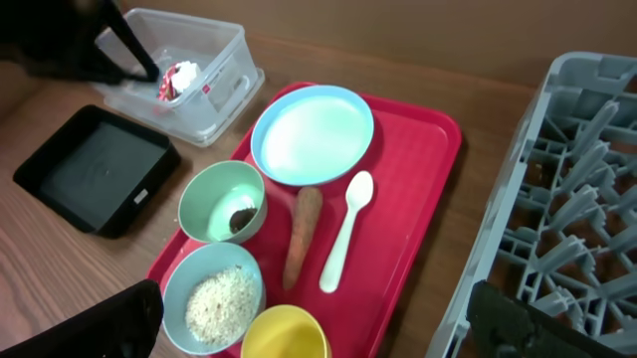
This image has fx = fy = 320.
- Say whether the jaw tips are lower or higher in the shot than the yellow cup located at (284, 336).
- The jaw tips are higher in the shot.
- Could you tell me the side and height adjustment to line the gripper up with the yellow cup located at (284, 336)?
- 0.031 meters left and 0.196 meters down should do it.
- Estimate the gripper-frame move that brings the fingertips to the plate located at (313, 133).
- The hand-frame displacement from the fingertips to the plate located at (313, 133) is 0.006 meters left, 0.073 meters down and 0.409 meters forward.
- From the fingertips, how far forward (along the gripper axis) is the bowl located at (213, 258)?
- Approximately 0.242 meters.
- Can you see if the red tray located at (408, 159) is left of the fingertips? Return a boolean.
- false
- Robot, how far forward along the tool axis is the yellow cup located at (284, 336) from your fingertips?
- The yellow cup located at (284, 336): 0.146 meters.
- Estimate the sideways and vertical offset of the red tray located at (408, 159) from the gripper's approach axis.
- To line the gripper up with the red tray located at (408, 159) in its own frame, it should move 0.124 meters right and 0.088 meters down.
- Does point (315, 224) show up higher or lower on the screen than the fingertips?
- Point (315, 224) is higher in the picture.
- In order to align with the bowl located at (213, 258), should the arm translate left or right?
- Left!
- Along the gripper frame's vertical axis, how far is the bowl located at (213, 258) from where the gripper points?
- The gripper's vertical error to the bowl located at (213, 258), expressed in its own frame, is 0.179 meters down.
